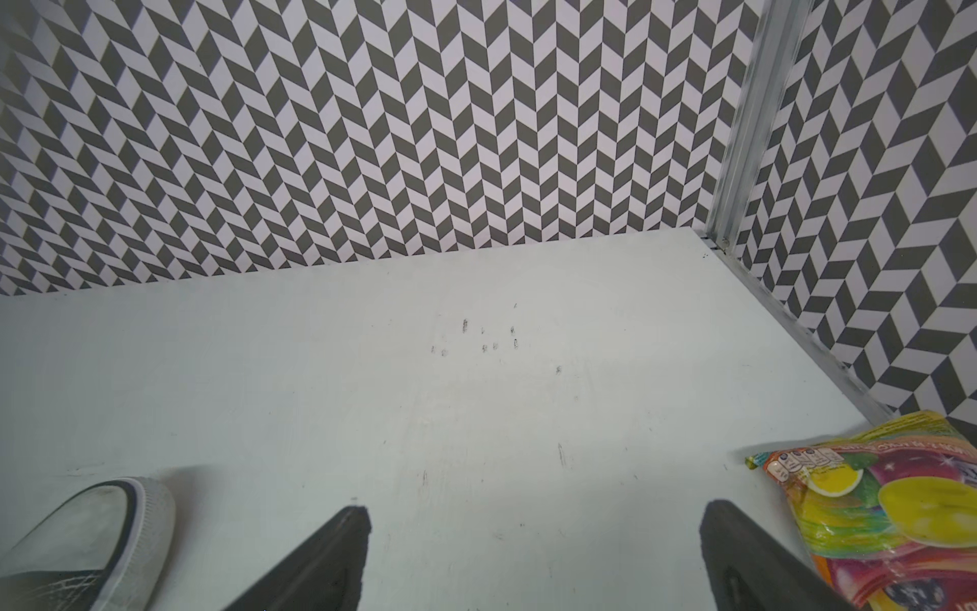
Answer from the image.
Q1. In image terms, is the white toe cap seen at (106,518) left of the end effector?
A: Yes
B: No
A1. A: Yes

Q2. Am I, at my fingertips, closer than 3 inches to the colourful fruit-candy bag seen at (888,508)?
A: No
B: Yes
A2. A: No

Q3. Would moving the gripper 1.9 inches in its pointing direction leave it still before the white toe cap seen at (106,518)?
A: Yes
B: No
A3. A: Yes

Q4. How far do you have to raise or lower the gripper, in its own frame, to point straight at the white toe cap seen at (106,518)?
A: 4 inches down
B: 4 inches up
A4. A: 4 inches down

